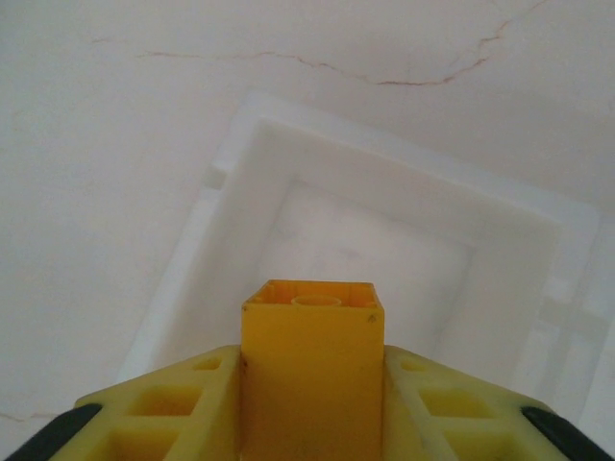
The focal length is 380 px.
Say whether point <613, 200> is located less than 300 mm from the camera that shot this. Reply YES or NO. YES
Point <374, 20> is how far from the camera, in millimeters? 211 mm
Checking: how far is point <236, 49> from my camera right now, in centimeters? 22 cm
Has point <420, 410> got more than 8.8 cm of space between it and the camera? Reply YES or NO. NO
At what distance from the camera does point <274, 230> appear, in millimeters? 196 mm
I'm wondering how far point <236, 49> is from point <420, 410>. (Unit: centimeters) 21 cm
